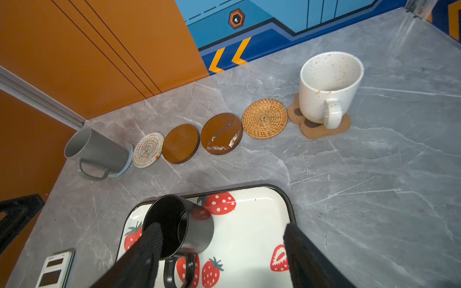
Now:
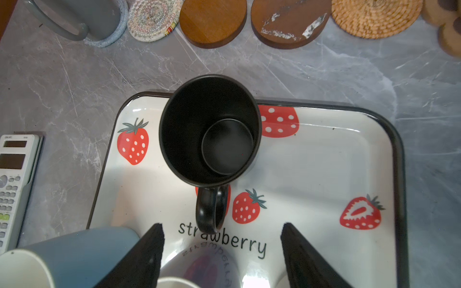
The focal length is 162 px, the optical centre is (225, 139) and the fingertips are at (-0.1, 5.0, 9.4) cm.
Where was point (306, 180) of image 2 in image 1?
[245, 241]
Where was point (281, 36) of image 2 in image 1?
[218, 149]
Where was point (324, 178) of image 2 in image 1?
[255, 236]
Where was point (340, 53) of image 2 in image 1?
[253, 150]
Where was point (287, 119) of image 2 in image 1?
[228, 200]
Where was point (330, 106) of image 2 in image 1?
[248, 186]
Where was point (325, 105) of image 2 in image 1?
[245, 186]
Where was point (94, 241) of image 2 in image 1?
out of view
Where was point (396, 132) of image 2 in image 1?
[285, 195]
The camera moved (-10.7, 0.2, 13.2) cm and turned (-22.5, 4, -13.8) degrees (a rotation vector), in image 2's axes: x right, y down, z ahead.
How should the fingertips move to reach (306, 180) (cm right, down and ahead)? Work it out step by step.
Match in image 1: (245, 241)
Lens distortion: small
With the camera's turn undone = (245, 241) rotated by (22.5, -4, 13.8) degrees = (217, 167)
Shift in x = 217 - 306 = -89 px
Pixels from centre = 217 - 225 = -8 px
Depth = (focal length × move right - pixels from centre × move ahead) / shift = (162 × (-10.7) - (-8) × 13.2) / (-89) = (-1733.4 - (-105.6)) / (-89) = -1627.8 / (-89) = 18.3 cm
Right of the camera ≈ 9.3 cm
Down from the camera ≈ 4.4 cm
Offset = (right, down, depth) - fingertips = (9.3, 4.4, 18.3) - (-0.1, 5.0, 9.4) = (9.4, -0.6, 8.9) cm
Is that point where the fingertips would close? no
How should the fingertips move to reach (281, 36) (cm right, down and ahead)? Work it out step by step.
Match in image 1: (218, 149)
Lens distortion: small
With the camera's turn undone = (218, 149) rotated by (22.5, -4, 13.8) degrees = (212, 80)
Shift in x = 212 - 281 = -69 px
Pixels from centre = 212 - 225 = -13 px
Depth = (focal length × move right - pixels from centre × move ahead) / shift = (162 × (-10.7) - (-13) × 13.2) / (-69) = (-1733.4 - (-171.6)) / (-69) = -1561.8 / (-69) = 22.6 cm
Right of the camera ≈ 7.9 cm
Down from the camera ≈ -13.4 cm
Offset = (right, down, depth) - fingertips = (7.9, -13.4, 22.6) - (-0.1, 5.0, 9.4) = (8.0, -18.4, 13.2) cm
Is that point where the fingertips would close? no
